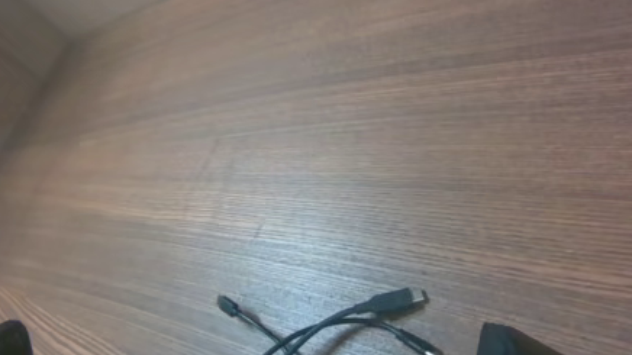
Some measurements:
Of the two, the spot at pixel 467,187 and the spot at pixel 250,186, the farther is the spot at pixel 250,186.
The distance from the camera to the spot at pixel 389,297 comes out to 12 inches.
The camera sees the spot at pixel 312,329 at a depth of 12 inches.
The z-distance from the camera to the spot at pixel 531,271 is 10 inches.
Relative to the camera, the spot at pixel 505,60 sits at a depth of 13 inches.
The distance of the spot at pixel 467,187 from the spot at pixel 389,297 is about 3 inches.
